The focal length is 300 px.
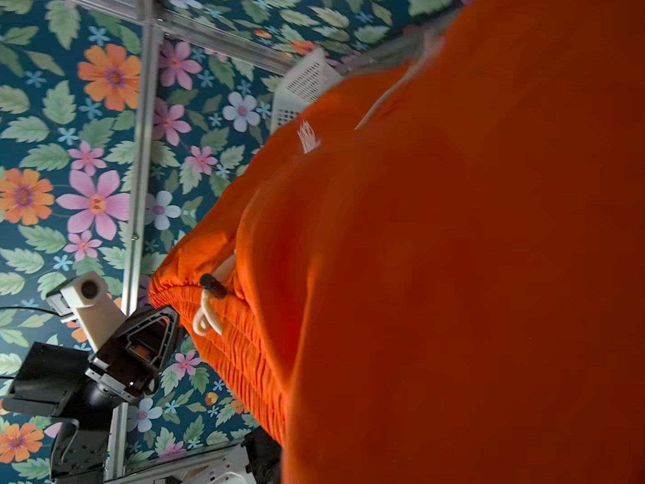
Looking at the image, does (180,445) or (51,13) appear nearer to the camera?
(51,13)

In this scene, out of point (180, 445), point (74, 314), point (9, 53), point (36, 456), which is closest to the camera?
point (74, 314)

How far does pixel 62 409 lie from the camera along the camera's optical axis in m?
0.390

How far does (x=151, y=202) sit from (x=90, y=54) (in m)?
0.296

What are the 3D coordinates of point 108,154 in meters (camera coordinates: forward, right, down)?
(0.653, -0.462, -0.178)

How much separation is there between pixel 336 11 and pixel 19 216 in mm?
716

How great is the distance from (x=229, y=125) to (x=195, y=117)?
0.262ft

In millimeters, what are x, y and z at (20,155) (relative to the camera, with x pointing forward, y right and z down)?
(595, -588, -159)

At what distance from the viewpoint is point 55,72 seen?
0.584 m

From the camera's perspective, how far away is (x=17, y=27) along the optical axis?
0.546 metres

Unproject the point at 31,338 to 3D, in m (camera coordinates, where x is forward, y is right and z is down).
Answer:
(0.681, -0.631, 0.195)

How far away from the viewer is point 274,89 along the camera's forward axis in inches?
30.53

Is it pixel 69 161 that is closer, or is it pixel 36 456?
pixel 69 161

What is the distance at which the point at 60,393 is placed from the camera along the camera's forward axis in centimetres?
38.1

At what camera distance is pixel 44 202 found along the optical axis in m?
0.629

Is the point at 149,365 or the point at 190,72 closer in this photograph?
the point at 149,365

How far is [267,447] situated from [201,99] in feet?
2.366

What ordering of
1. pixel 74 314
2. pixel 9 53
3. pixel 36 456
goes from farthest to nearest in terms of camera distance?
pixel 36 456
pixel 9 53
pixel 74 314

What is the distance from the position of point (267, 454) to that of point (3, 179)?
711 mm

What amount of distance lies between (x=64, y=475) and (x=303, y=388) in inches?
18.68

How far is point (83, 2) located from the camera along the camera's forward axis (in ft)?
1.840

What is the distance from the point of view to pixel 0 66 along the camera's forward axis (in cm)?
55.1

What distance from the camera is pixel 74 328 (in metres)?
0.711
